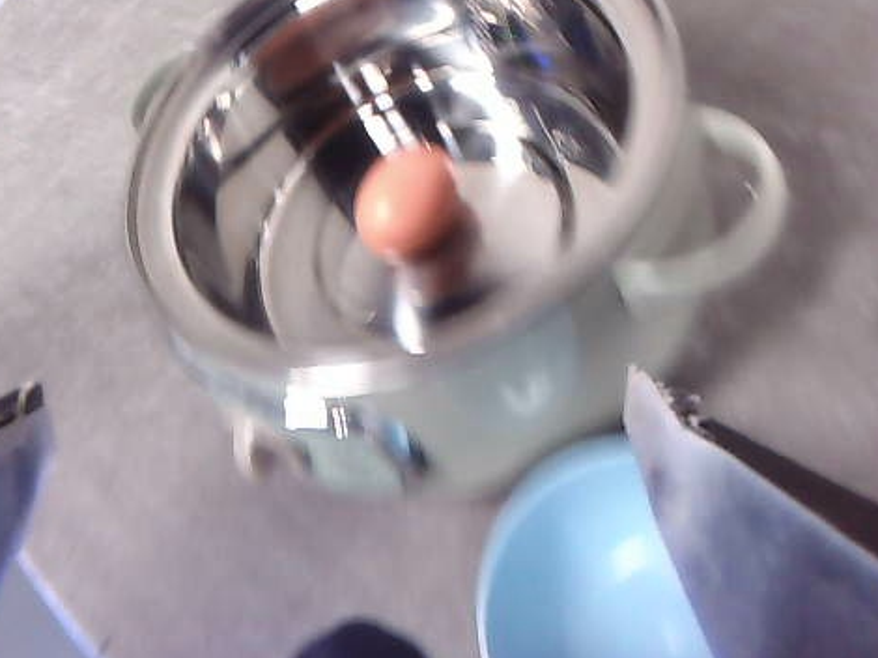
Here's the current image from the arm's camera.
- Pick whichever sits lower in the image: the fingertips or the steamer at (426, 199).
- The fingertips are lower in the image.
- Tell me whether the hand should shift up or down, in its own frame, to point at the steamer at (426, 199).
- Shift down.
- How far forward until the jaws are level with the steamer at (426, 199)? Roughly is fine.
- About 25 cm along the axis.
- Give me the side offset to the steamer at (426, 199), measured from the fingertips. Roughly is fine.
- About 4 cm to the right, I think.
